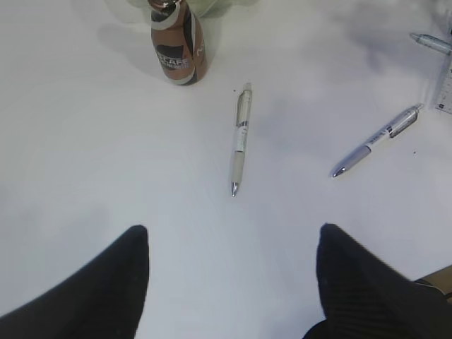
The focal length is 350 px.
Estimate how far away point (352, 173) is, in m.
0.414
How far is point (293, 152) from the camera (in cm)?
42.3
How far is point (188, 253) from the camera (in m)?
0.392
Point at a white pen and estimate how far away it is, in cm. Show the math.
Position in the image: (240, 138)
Opposite edges: (233, 196), (246, 83)
Apparent size = √((246 - 233)² + (196 - 83)²) = 114 px
Physical size ≈ 14.9 cm
Depth = focal length · physical size / apparent size = 350 · 14.9 / 114 = 45.7 cm
